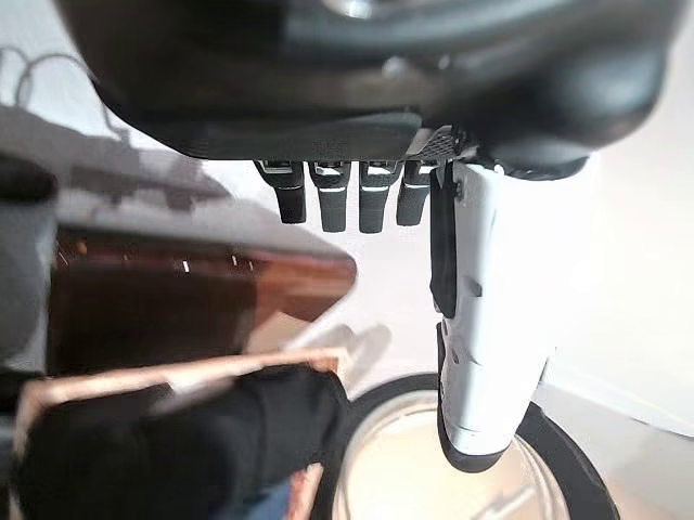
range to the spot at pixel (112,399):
213 mm
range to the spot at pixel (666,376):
1245 mm
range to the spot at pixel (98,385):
217 mm
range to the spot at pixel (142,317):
300 mm
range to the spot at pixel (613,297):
1383 mm
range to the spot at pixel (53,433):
192 mm
